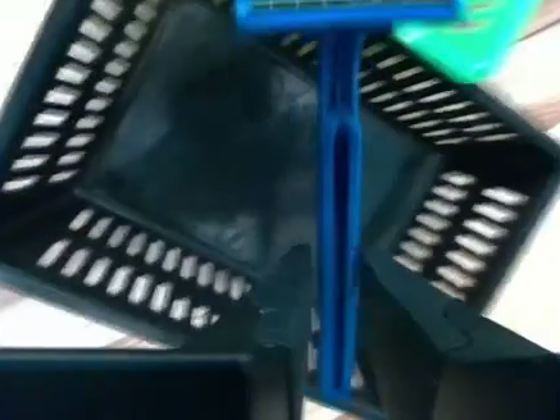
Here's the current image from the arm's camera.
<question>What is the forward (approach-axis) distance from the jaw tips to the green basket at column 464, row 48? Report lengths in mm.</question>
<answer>The green basket at column 464, row 48 is 31 mm ahead.</answer>
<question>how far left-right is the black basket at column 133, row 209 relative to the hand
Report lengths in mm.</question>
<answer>For the black basket at column 133, row 209: 72 mm to the left.</answer>
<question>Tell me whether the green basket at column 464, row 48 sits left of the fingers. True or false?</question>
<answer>false</answer>
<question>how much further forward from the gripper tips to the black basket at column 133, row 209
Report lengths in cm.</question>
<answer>5 cm from the fingertips.</answer>
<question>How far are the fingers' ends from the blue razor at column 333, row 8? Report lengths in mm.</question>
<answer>Looks like 63 mm.</answer>
